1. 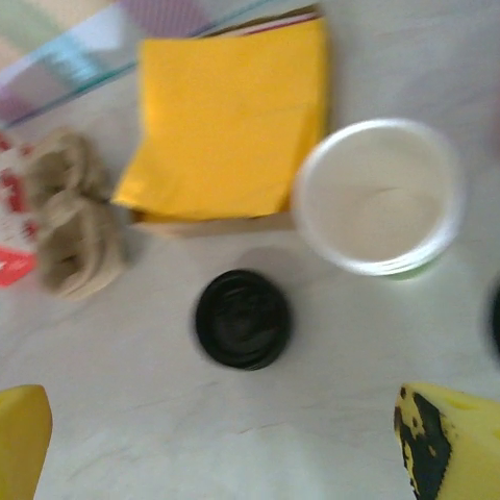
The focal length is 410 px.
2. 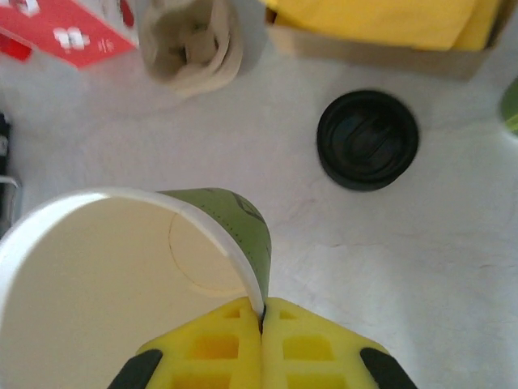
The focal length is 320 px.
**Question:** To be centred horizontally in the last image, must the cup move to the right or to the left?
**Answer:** Right

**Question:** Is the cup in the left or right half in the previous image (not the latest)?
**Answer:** Right

